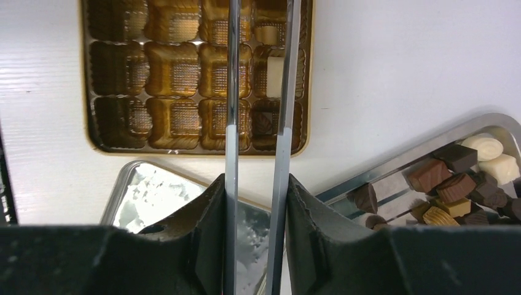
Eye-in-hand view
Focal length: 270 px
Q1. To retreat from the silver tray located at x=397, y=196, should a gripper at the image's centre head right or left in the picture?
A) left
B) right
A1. A

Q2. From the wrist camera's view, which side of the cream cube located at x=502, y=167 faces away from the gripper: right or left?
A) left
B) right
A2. B

